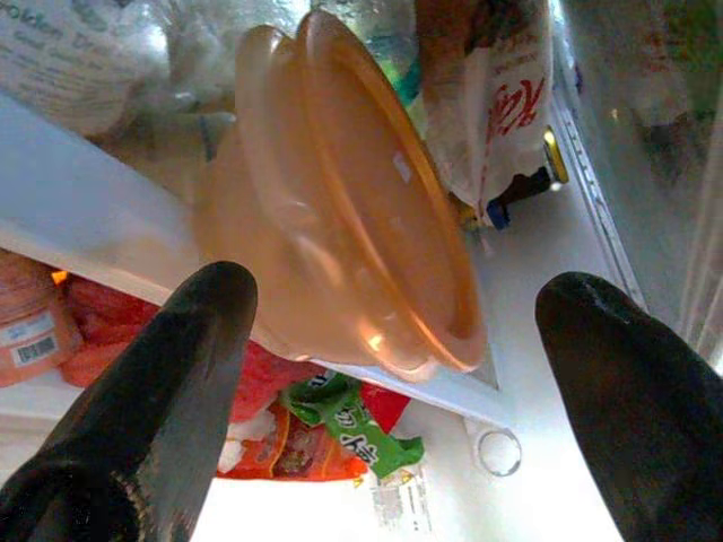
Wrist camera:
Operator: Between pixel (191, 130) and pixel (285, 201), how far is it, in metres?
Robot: about 0.20 metres
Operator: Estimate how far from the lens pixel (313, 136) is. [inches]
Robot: about 5 inches
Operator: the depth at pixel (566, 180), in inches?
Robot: about 20 inches
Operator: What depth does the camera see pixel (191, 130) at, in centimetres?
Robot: about 28 centimetres
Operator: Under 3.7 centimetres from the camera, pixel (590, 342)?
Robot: no
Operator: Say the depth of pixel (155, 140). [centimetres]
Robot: about 27 centimetres
